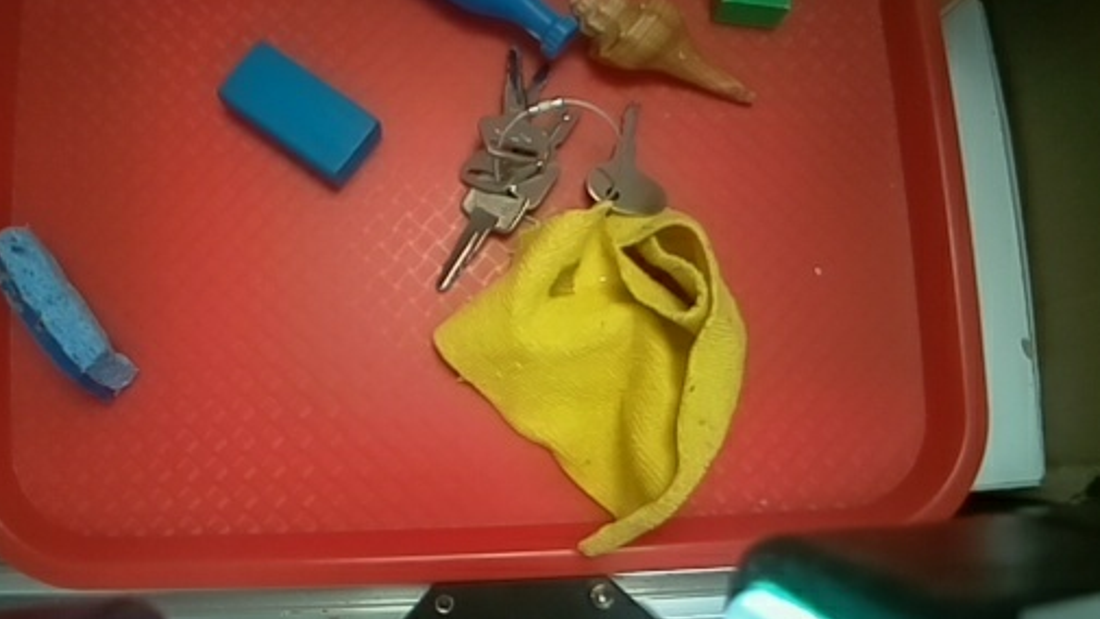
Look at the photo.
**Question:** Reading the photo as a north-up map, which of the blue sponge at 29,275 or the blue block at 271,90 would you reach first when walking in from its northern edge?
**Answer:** the blue block

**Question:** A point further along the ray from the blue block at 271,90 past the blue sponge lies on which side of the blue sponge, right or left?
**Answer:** left

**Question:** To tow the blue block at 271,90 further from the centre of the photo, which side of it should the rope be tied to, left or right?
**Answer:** left

